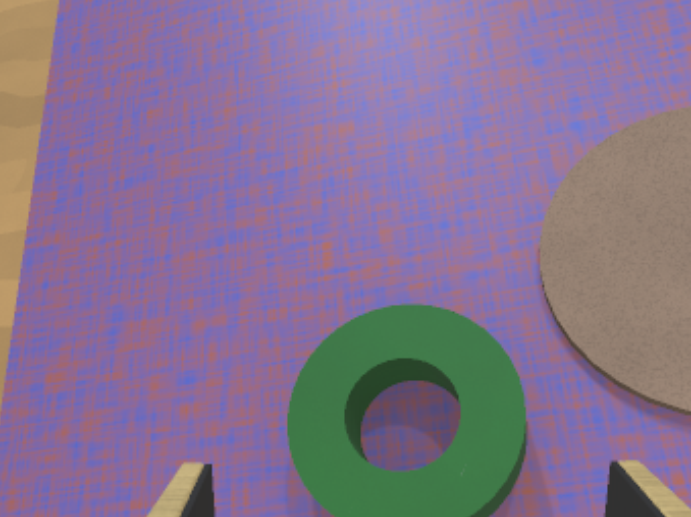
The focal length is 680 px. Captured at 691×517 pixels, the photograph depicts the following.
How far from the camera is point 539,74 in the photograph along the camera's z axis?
0.25 meters

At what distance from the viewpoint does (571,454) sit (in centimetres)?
18.3

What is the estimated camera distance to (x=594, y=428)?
18.5cm

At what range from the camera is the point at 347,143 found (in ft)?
0.84

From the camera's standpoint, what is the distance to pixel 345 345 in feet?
0.64

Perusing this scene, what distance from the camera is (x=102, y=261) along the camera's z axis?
10.25 inches

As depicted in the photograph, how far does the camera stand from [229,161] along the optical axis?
0.27 meters

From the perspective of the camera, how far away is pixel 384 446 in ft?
0.65

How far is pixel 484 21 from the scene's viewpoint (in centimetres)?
26.8
